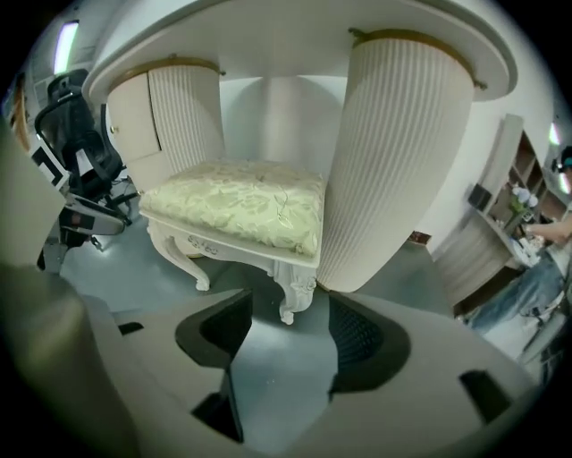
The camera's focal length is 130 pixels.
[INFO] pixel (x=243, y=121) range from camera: 572 millimetres
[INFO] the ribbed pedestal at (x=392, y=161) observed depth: 208 millimetres
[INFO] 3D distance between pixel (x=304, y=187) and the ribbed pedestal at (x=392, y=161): 188 millimetres
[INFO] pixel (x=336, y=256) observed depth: 424 millimetres
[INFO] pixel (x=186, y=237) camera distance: 195 millimetres
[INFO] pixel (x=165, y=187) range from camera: 190 millimetres
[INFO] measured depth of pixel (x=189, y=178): 215 millimetres
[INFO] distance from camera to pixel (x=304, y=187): 207 millimetres
